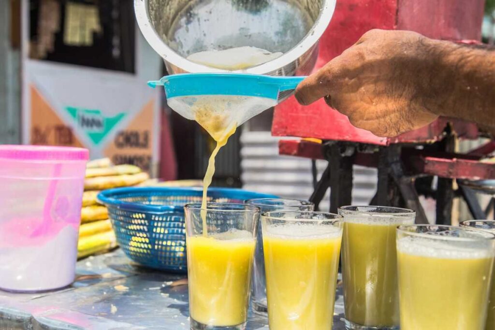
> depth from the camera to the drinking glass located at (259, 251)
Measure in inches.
34.5 in
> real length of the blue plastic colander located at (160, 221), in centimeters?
21.4 cm
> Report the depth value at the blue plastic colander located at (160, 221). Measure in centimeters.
97.8 cm
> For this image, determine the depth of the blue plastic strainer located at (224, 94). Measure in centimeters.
82.2 cm
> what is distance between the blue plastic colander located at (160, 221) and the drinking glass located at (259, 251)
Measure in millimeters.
163 mm
